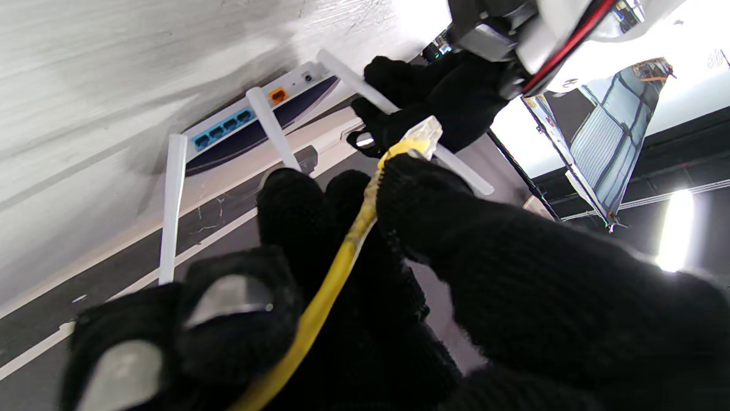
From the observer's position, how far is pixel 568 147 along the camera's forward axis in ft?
5.37

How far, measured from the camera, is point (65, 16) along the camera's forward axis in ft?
0.43

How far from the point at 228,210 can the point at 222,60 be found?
362 mm

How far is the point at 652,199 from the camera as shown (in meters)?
3.80

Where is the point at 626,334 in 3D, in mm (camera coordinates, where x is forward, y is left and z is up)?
(43, -34, -17)

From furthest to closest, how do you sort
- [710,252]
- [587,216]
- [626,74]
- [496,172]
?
[587,216] > [710,252] > [626,74] > [496,172]

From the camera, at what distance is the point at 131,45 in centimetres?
17.0

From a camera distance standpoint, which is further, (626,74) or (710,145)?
(710,145)

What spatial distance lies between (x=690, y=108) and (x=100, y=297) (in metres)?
5.04

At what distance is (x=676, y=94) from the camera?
11.567 ft

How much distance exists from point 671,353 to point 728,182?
481.0 cm

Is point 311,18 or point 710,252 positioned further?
point 710,252

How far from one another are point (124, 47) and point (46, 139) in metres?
0.08

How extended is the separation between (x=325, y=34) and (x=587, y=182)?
1708 mm

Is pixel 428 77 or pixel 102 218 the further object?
pixel 102 218

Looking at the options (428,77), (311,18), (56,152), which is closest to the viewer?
(56,152)

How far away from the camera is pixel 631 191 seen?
4062 mm

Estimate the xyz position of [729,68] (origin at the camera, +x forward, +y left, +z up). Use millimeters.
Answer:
(3157, -3438, 1292)

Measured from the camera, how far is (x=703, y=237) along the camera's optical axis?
10.454 ft

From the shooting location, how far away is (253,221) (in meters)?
0.58

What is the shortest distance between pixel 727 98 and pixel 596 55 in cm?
477.8

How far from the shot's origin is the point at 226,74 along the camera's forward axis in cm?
26.9

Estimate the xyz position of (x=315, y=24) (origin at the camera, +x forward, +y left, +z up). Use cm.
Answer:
(30.3, 4.5, 16.4)
